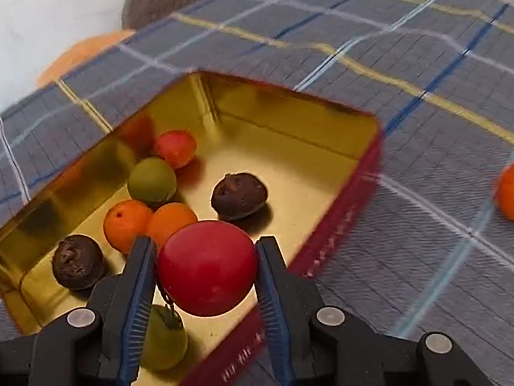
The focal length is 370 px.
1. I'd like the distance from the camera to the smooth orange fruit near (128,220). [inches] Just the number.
9.2
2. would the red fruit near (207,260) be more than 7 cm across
No.
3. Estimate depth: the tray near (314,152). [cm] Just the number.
27.0
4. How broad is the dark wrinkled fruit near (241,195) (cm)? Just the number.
3.5
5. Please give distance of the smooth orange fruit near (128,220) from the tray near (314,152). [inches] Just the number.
5.7
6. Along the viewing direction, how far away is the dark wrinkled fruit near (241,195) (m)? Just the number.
0.235
